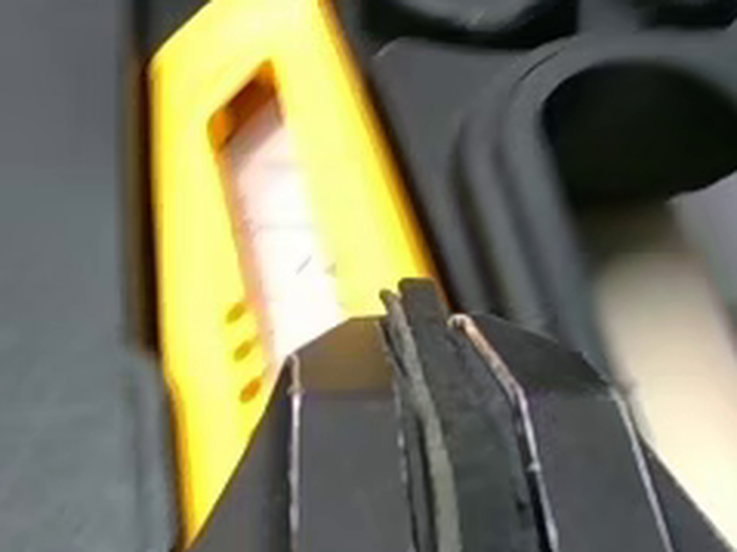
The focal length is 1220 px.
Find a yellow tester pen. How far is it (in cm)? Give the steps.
Position in the image: (288, 229)
Edges: (158, 268), (421, 235)
Apparent size = √((421 - 158)² + (268 - 235)²) = 265 px
Real size ≈ 2.8 cm
Depth = focal length · real size / apparent size = 1220 · 2.8 / 265 = 12.9 cm
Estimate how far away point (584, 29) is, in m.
0.165
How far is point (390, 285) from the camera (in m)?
0.120
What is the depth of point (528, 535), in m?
0.064
